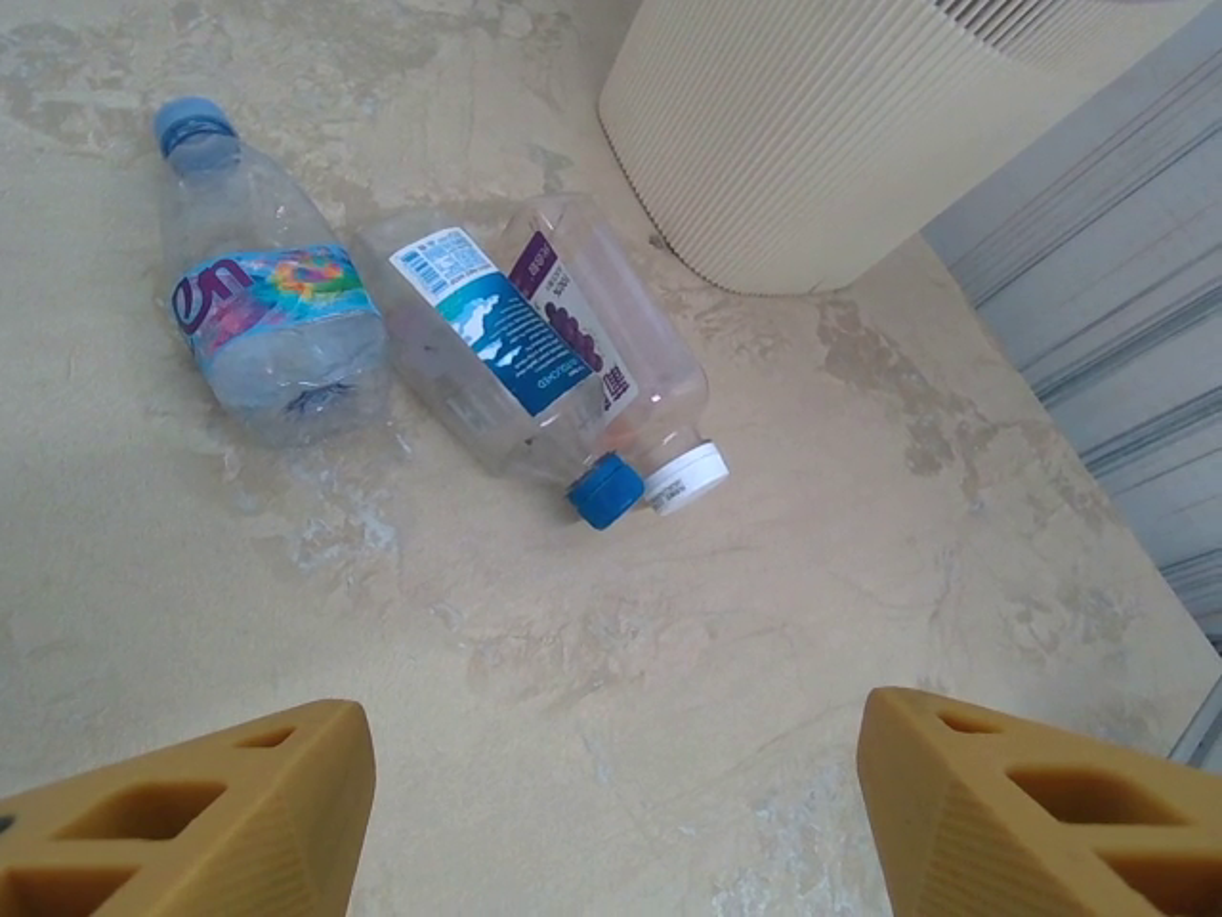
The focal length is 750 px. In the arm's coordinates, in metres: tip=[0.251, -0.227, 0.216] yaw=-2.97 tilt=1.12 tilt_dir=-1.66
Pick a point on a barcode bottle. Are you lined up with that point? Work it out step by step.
Barcode bottle: pixel (478, 354)
Where the gripper would land if lowered vertically: (320, 861)
Error right in the picture ≈ 0.014 m
Error up in the picture ≈ 0.179 m
Picture right, in the arm's axes = (cos(yaw), sin(yaw)) = (cos(-2.97), sin(-2.97)) = (-0.985, -0.171)
Picture up, in the arm's axes = (-sin(yaw), cos(yaw)) = (0.171, -0.985)
Move = error right · picture right + error up · picture up = 0.014 · (-0.985, -0.171) + 0.179 · (0.171, -0.985) = (0.017, -0.179) m
New position = tip + move = (0.251, -0.227) + (0.017, -0.179) = (0.268, -0.406) m
Distance to move = √(0.017² + (-0.179)²) = 0.180 m
Lined up (within 0.02 m)? 0.180 ≥ 0.02, so no
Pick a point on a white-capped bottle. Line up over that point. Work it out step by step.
White-capped bottle: pixel (621, 373)
Where the gripper would land if lowered vertically: (320, 861)
Error right in the picture ≈ 0.078 m
Error up in the picture ≈ 0.192 m
Picture right, in the arm's axes = (cos(yaw), sin(yaw)) = (cos(-2.97), sin(-2.97)) = (-0.985, -0.171)
Picture up, in the arm's axes = (-sin(yaw), cos(yaw)) = (0.171, -0.985)
Move = error right · picture right + error up · picture up = 0.078 · (-0.985, -0.171) + 0.192 · (0.171, -0.985) = (-0.044, -0.202) m
New position = tip + move = (0.251, -0.227) + (-0.044, -0.202) = (0.207, -0.429) m
Distance to move = √((-0.044)² + (-0.202)²) = 0.207 m
Lined up before moving (within 0.02 m)? 0.207 ≥ 0.02, so no
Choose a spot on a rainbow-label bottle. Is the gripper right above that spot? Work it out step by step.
Rainbow-label bottle: pixel (268, 316)
Where the gripper would land if lowered vertically: (320, 861)
Error right in the picture ≈ -0.065 m
Error up in the picture ≈ 0.166 m
Picture right, in the arm's axes = (cos(yaw), sin(yaw)) = (cos(-2.97), sin(-2.97)) = (-0.985, -0.171)
Picture up, in the arm's axes = (-sin(yaw), cos(yaw)) = (0.171, -0.985)
Move = error right · picture right + error up · picture up = -0.065 · (-0.985, -0.171) + 0.166 · (0.171, -0.985) = (0.092, -0.152) m
New position = tip + move = (0.251, -0.227) + (0.092, -0.152) = (0.343, -0.379) m
Distance to move = √(0.092² + (-0.152)²) = 0.178 m
Lined up (within 0.02 m)? 0.178 ≥ 0.02, so no
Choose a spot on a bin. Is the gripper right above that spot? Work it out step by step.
Bin: pixel (802, 153)
Where the gripper would land if lowered vertically: (320, 861)
Error right in the picture ≈ 0.157 m
Error up in the picture ≈ 0.332 m
Picture right, in the arm's axes = (cos(yaw), sin(yaw)) = (cos(-2.97), sin(-2.97)) = (-0.985, -0.171)
Picture up, in the arm's axes = (-sin(yaw), cos(yaw)) = (0.171, -0.985)
Move = error right · picture right + error up · picture up = 0.157 · (-0.985, -0.171) + 0.332 · (0.171, -0.985) = (-0.098, -0.354) m
New position = tip + move = (0.251, -0.227) + (-0.098, -0.354) = (0.153, -0.581) m
Distance to move = √((-0.098)² + (-0.354)²) = 0.367 m
Lined up (within 0.02 m)? 0.367 ≥ 0.02, so no
